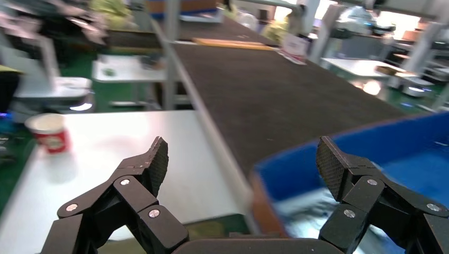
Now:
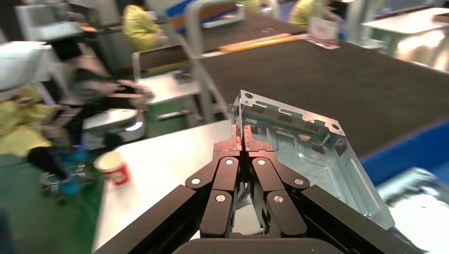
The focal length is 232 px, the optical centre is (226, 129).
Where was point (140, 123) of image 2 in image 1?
[89, 104]
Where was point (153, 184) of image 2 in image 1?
[96, 159]
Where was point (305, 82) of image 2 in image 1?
[274, 85]
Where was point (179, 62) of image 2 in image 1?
[147, 48]
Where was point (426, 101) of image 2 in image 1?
[373, 120]
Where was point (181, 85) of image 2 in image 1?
[146, 70]
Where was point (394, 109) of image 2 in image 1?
[348, 120]
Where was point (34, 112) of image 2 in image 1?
out of view
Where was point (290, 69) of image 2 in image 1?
[260, 71]
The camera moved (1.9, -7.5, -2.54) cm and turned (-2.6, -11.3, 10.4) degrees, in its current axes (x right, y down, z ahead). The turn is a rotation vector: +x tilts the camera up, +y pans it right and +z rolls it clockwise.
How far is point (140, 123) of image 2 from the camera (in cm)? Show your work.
Same point in image 1: (89, 104)
Lens distortion: small
Without the rotation = (89, 104) rotated by (2.6, 11.3, -10.4) degrees = (142, 115)
Disparity in y = 115 - 123 = -8 px, too small to triangulate
Depth by eye ≈ 239.3 cm
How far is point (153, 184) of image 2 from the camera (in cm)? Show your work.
Same point in image 1: (96, 159)
Lens distortion: small
Without the rotation = (96, 159) rotated by (2.6, 11.3, -10.4) degrees = (157, 163)
Disparity in y = 163 - 184 = -21 px
Pixels from centre = 163 - 129 = 34 px
Depth = (focal length * move down - pixels from centre * move ahead) / disparity = (232 * (-7.5) - 34 * (-2.54)) / (-21) = (-1740 - (-86.36)) / (-21) = -1653.64 / (-21) = 78.7 cm
